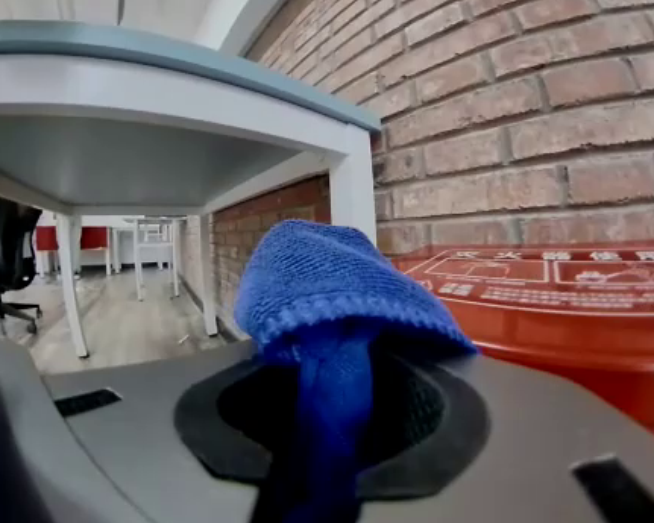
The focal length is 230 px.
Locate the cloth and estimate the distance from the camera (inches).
(x=327, y=288), 2.8 inches

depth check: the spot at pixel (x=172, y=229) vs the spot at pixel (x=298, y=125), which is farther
spot at pixel (x=172, y=229)

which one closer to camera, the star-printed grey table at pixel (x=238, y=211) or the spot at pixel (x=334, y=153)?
no star-printed grey table in view

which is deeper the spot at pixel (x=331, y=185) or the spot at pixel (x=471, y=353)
spot at pixel (x=331, y=185)

